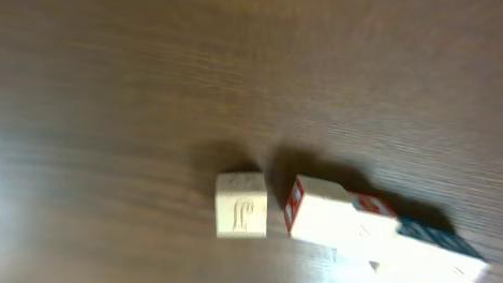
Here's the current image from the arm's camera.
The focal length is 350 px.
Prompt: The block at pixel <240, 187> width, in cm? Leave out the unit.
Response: 3.0

